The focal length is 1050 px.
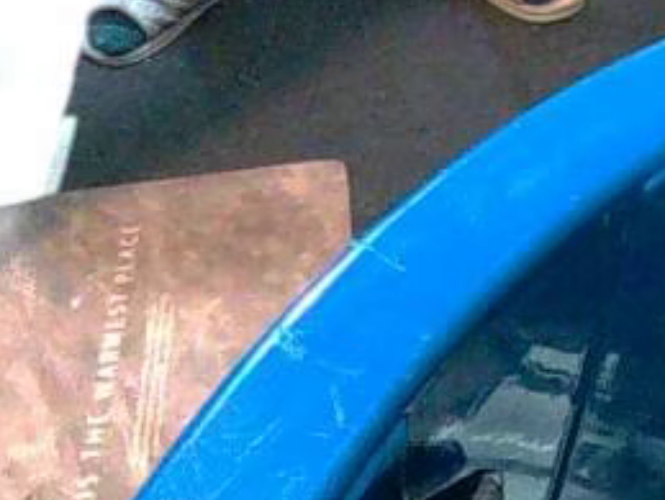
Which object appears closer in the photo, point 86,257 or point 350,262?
point 350,262

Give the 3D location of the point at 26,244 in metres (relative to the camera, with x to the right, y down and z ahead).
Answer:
(-0.275, 0.000, 1.047)

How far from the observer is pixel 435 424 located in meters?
0.108

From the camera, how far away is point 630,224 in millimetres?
120

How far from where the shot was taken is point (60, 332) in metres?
0.946

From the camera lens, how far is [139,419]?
2.811ft

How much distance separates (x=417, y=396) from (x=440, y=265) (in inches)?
0.62

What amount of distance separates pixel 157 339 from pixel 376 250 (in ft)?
2.716

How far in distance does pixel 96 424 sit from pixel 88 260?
199 millimetres

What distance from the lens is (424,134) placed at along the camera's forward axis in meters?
1.079

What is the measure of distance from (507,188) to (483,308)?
1.6cm

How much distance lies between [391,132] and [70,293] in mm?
345

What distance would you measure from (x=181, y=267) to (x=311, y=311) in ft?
2.920

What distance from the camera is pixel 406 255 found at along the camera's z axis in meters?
0.106

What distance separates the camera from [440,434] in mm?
114

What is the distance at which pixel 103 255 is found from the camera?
3.328 ft

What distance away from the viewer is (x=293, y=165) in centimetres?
107.3

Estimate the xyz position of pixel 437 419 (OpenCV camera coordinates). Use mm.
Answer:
(11, 18, 109)

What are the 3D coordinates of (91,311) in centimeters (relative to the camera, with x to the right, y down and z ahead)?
(-20.3, 5.6, 95.9)
